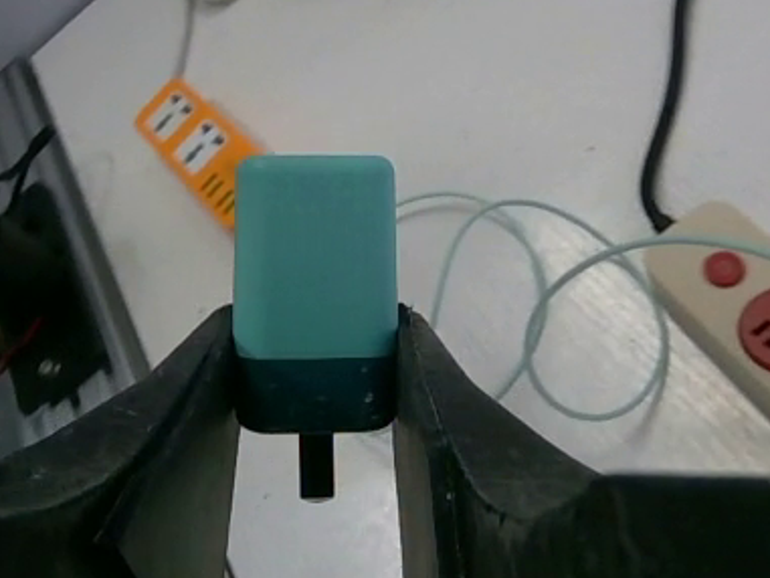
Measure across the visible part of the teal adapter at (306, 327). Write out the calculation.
True size ≈ 2.6 cm
Edge pixels: (233, 327), (397, 327)
Apparent size = 397 - 233 = 164 px
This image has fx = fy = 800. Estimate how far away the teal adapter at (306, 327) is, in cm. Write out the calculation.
Distance from the camera = focal length · true size / apparent size = 800 · 2.6 / 164 = 12.7 cm
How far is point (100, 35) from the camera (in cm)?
72.4
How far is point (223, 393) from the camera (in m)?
0.107
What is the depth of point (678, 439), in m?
0.334
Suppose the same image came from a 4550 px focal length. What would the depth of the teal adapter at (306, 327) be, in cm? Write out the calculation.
Distance from the camera = focal length · true size / apparent size = 4550 · 2.6 / 164 = 72.1 cm
